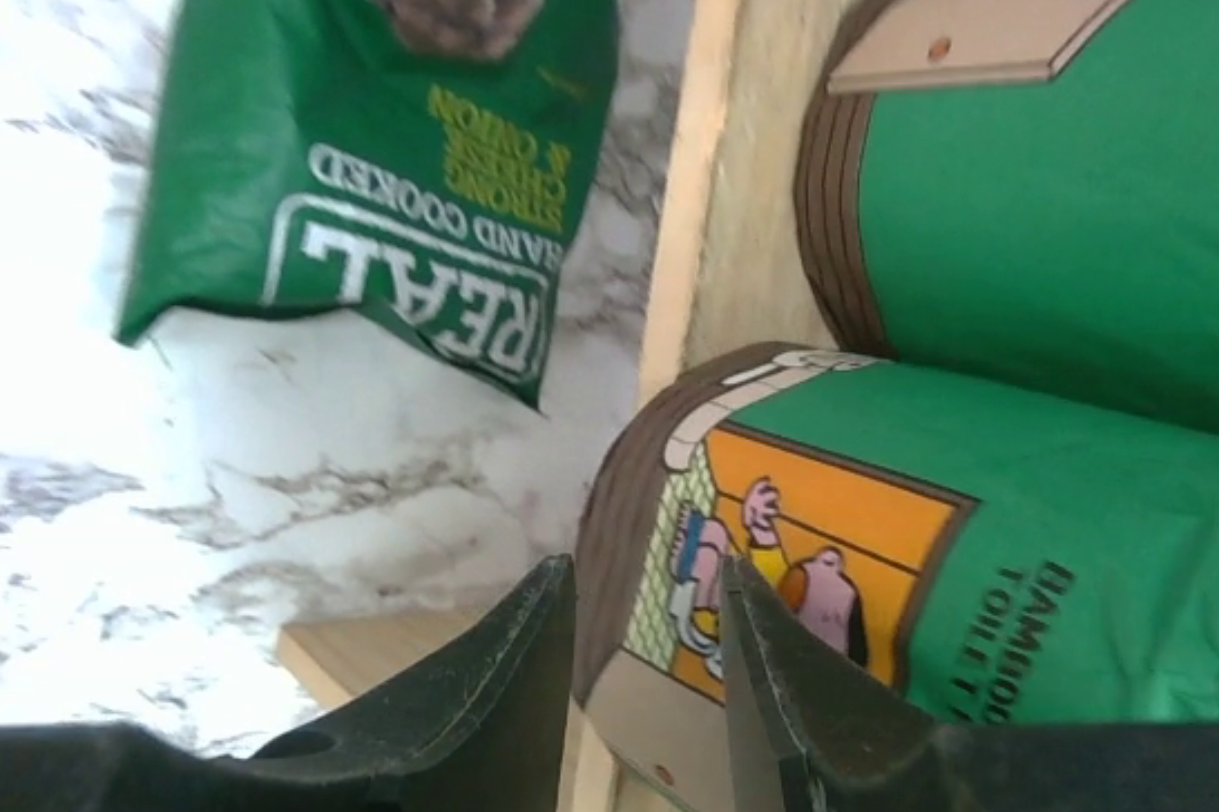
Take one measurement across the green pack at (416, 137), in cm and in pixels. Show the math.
Real span ≈ 17.3 cm
Opposite edges: (163, 99), (594, 165)
Span in the image = √((594 − 163)² + (165 − 99)²) = 436 px
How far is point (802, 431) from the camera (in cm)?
16.3
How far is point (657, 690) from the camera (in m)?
0.167
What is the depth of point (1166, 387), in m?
0.159
